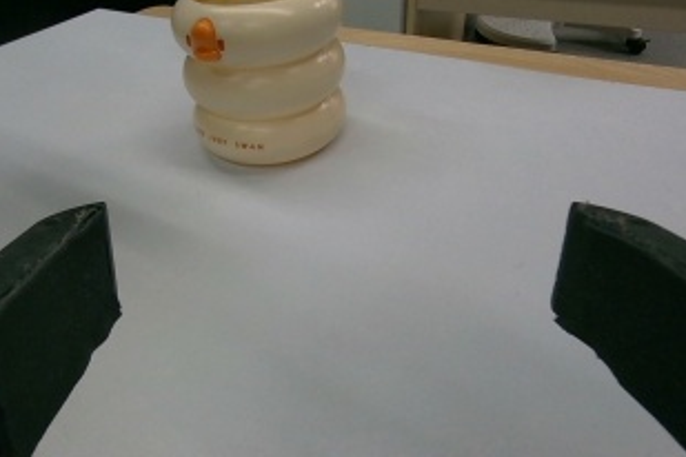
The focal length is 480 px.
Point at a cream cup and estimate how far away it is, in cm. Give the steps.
Position in the image: (256, 18)
Edge pixels: (172, 17), (340, 17)
Apparent span = 340 − 172 = 168 px
Real span ≈ 9.5 cm
Distance = focal length × real span / apparent span = 480 × 9.5 / 168 = 27.1 cm
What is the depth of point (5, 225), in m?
0.283
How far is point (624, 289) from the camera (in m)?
0.077
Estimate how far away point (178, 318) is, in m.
0.215
